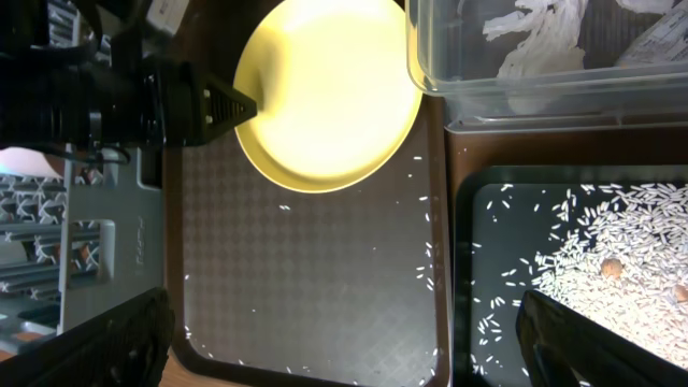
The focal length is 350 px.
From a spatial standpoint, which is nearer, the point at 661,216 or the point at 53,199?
the point at 661,216

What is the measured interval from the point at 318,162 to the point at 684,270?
0.266 m

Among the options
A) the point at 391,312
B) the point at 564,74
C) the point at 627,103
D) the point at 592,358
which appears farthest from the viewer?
the point at 391,312

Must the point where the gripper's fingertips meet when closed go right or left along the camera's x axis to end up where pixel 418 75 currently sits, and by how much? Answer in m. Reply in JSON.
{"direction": "right", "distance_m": 0.042}

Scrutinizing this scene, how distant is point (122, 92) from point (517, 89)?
25.1cm

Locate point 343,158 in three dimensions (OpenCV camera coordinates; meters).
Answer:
(0.002, -0.030, 0.309)

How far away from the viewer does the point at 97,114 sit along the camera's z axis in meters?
0.229

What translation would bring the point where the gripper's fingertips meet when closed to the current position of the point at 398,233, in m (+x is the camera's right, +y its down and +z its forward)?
(0.048, 0.000, 0.194)

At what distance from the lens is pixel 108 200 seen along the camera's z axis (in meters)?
0.344

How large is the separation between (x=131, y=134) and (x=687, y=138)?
37.3cm

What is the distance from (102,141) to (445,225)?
0.255 m

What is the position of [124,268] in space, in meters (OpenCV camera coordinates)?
(-0.226, 0.079, 0.361)

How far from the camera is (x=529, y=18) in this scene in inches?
9.32

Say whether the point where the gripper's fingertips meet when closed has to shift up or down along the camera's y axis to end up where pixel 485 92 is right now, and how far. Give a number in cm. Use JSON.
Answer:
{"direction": "up", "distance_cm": 8.7}

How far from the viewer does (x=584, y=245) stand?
0.776 ft

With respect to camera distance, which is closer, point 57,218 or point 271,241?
point 271,241

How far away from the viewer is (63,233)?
313 mm

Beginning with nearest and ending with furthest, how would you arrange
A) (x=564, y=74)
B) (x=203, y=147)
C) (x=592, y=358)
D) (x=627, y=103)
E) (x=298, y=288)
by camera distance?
(x=592, y=358), (x=564, y=74), (x=627, y=103), (x=298, y=288), (x=203, y=147)

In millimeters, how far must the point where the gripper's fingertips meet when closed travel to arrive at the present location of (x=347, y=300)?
217

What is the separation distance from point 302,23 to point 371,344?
0.296 m

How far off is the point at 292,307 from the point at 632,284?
0.259 metres

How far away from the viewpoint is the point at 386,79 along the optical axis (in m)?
0.294

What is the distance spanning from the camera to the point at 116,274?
35.3 centimetres

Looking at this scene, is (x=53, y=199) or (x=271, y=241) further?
(x=53, y=199)

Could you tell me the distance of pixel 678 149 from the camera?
0.722 ft

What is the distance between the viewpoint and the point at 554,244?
0.244 metres

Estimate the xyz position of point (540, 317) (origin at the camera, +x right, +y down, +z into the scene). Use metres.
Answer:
(0.046, 0.029, 0.080)
